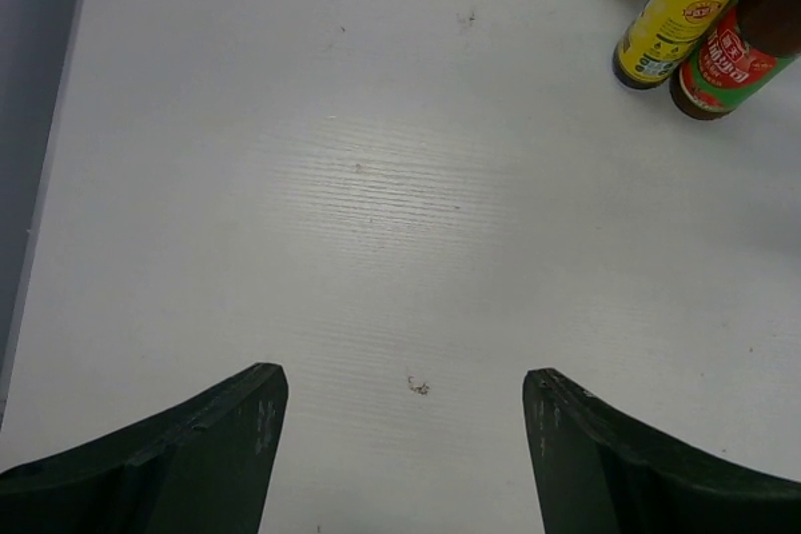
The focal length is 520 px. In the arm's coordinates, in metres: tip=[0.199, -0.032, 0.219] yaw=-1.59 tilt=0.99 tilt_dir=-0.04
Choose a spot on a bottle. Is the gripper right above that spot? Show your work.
Bottle: pixel (772, 24)
Where the gripper would land: (405, 373)
Offset right in the image ≈ 0.194 m
Offset up in the image ≈ 0.186 m
Image right, in the arm's axes = (cos(yaw), sin(yaw)) = (cos(-1.59), sin(-1.59)) = (-0.019, -1.000)
Image up, in the arm's axes = (-sin(yaw), cos(yaw)) = (1.000, -0.019)
Move = offset right · image right + offset up · image up = 0.194 · (-0.019, -1.000) + 0.186 · (1.000, -0.019) = (0.182, -0.198) m
Goal = tip + move = (0.199, -0.032) + (0.182, -0.198) = (0.381, -0.230) m
Distance to move = √(0.182² + (-0.198)²) = 0.269 m
Lined up (within 0.02 m)? 0.269 ≥ 0.02, so no
